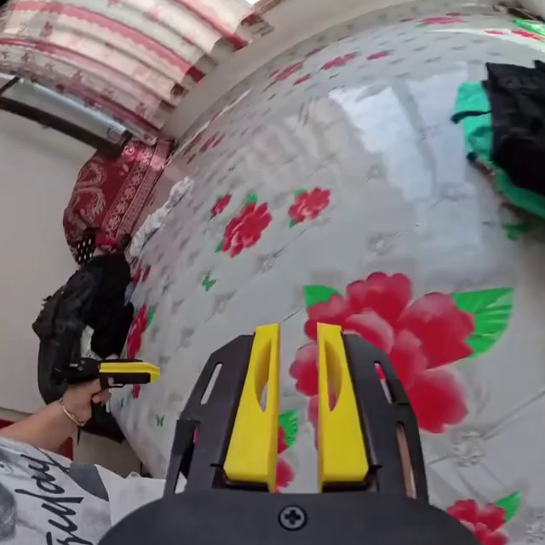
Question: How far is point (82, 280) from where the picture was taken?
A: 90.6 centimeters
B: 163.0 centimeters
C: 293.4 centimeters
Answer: A

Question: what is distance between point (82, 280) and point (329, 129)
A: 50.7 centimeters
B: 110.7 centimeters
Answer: B

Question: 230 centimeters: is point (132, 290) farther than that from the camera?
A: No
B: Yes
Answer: A

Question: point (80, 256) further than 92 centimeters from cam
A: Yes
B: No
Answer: A

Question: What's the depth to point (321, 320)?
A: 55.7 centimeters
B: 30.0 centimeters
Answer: B

